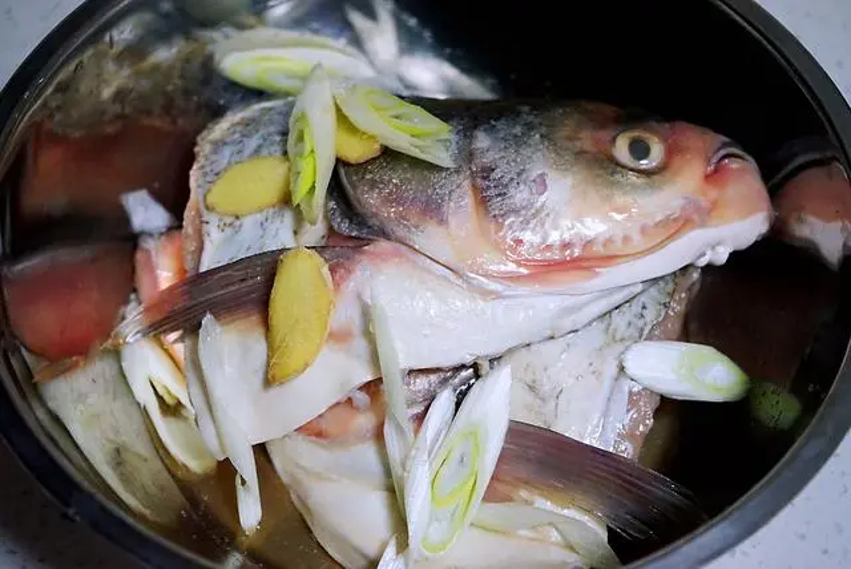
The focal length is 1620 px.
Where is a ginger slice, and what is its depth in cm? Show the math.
Location: (298, 313)
Opposite edges: (286, 380), (309, 249)
Span in the image = √((309 − 286)² + (380 − 249)²) = 133 px
True span ≈ 4.1 cm
Depth = focal length × true span ÷ span in the image = 1620 × 4.1 ÷ 133 = 49.9 cm
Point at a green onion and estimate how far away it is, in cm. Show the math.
Location: (285, 59)
Opposite edges: (213, 57), (368, 63)
Span in the image = √((368 − 213)² + (63 − 57)²) = 155 px
True span ≈ 5.7 cm
Depth = focal length × true span ÷ span in the image = 1620 × 5.7 ÷ 155 = 59.6 cm
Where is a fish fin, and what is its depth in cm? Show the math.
Location: (210, 295)
Opposite edges: (104, 346), (354, 245)
Span in the image = √((354 − 104)² + (346 − 245)²) = 270 px
True span ≈ 8.5 cm
Depth = focal length × true span ÷ span in the image = 1620 × 8.5 ÷ 270 = 51.0 cm
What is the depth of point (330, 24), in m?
0.61
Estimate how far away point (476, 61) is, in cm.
61.8
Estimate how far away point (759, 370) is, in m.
0.52
